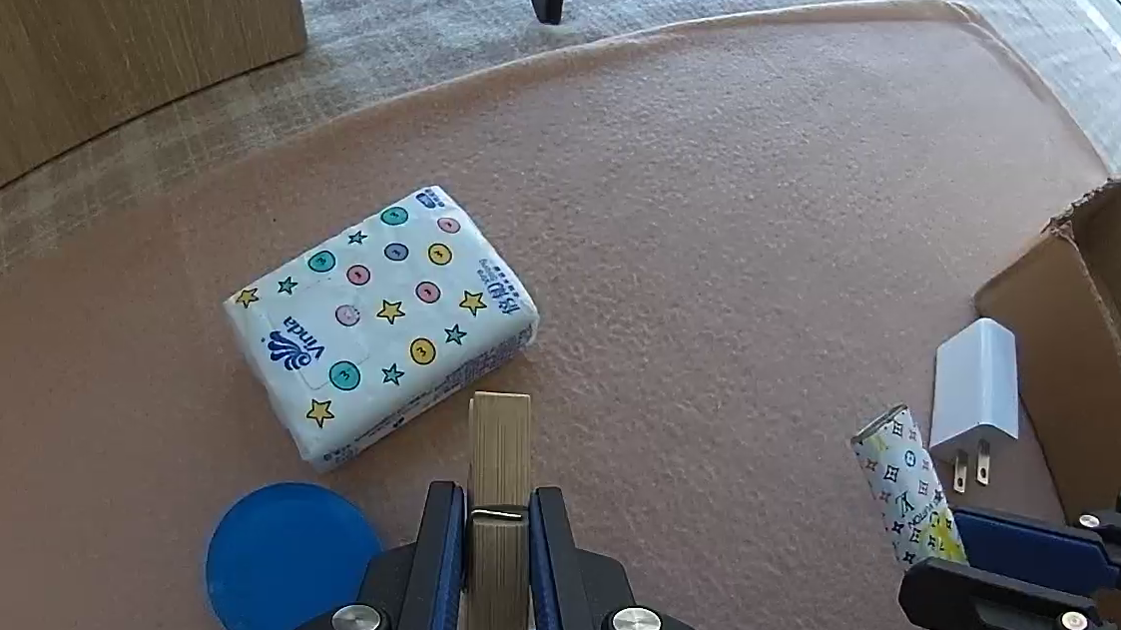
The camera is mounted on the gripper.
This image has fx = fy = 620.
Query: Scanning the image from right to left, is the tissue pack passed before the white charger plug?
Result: No.
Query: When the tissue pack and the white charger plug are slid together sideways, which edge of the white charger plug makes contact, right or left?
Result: Left.
